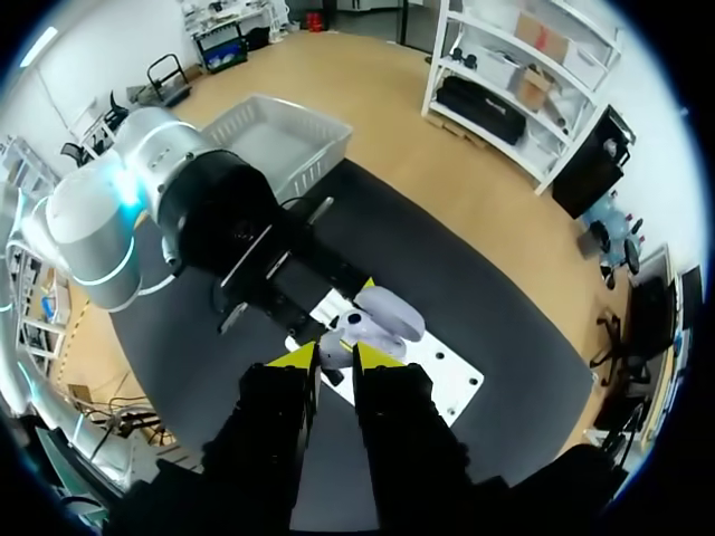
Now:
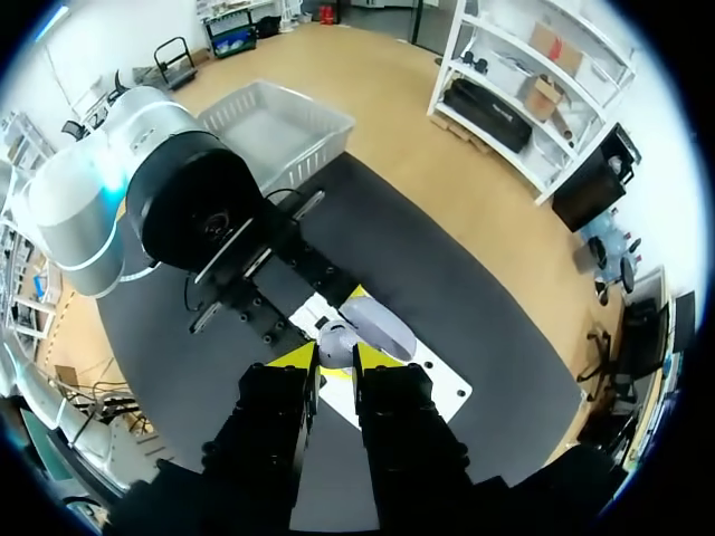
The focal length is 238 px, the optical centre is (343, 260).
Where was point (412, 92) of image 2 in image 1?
[405, 93]
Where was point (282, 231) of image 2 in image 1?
[299, 235]
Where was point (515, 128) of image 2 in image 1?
[509, 121]
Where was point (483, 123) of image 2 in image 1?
[477, 118]
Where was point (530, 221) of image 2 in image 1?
[530, 211]
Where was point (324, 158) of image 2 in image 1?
[326, 165]
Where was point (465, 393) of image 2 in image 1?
[477, 381]
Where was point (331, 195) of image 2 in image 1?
[338, 200]
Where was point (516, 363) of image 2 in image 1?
[526, 349]
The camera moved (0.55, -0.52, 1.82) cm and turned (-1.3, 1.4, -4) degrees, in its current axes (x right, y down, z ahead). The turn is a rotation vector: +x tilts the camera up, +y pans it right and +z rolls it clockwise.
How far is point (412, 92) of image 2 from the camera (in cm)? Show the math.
In image 1: (405, 93)
Lens distortion: too large to triangulate
Depth ≈ 171.1 cm
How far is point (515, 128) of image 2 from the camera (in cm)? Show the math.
In image 1: (509, 121)
Lens distortion: too large to triangulate
Depth ≈ 120.5 cm
